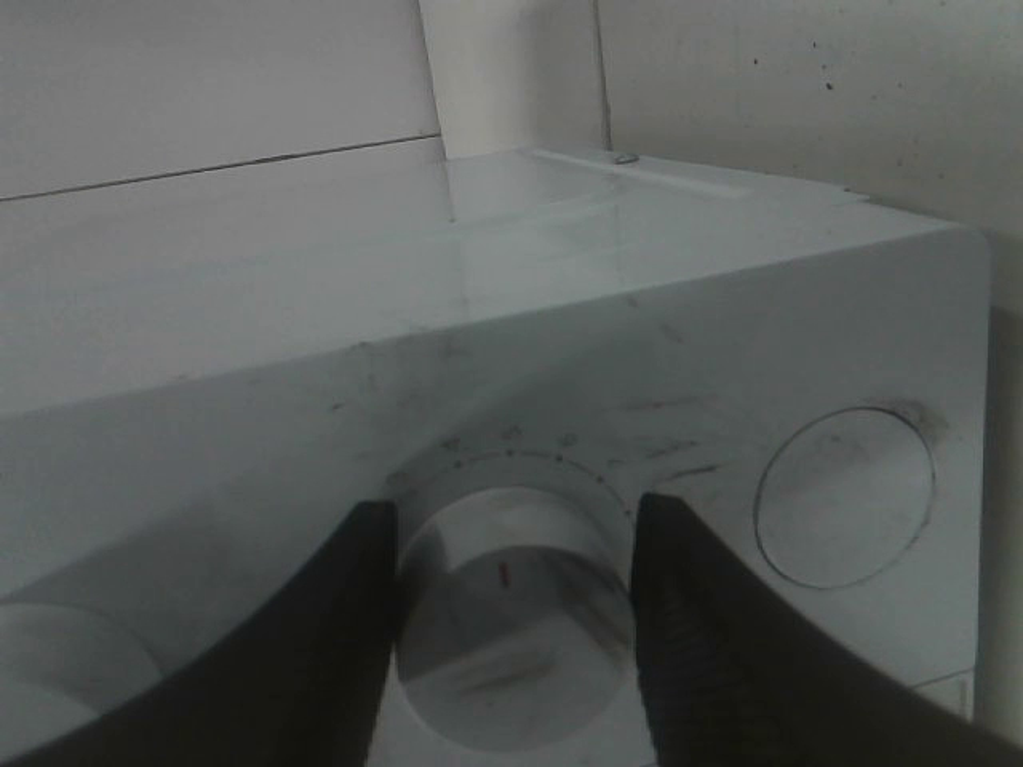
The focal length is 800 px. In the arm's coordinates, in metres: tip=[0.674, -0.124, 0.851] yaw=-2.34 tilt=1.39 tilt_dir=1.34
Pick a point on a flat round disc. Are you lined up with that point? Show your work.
Flat round disc: at (846, 497)
Going straight down, the gripper lands at: (512, 560)
Gap right in the image ~ -0.005 m, after correcting for the viewing angle (in raw pixels, the point is right of the landing spot)
Gap up in the image ~ -0.013 m, after correcting for the viewing angle (in raw pixels, the point is above the landing spot)
Image right, in the arm's axes = (cos(yaw), sin(yaw)) = (cos(-2.34), sin(-2.34)) = (-0.696, -0.718)
Image up, in the arm's axes = (-sin(yaw), cos(yaw)) = (0.718, -0.696)
Move = gap right * image right + gap up * image up = -0.005 * (-0.696, -0.718) + (-0.013) * (0.718, -0.696) = (-0.006, 0.013) m
New position = tip + move = (0.674, -0.124) + (-0.006, 0.013) = (0.668, -0.111) m
Length of the move = sqrt((-0.006)**2 + 0.013**2) = 0.014 m
Lined up (within 0.02 m)? 0.014 < 0.02, so yes
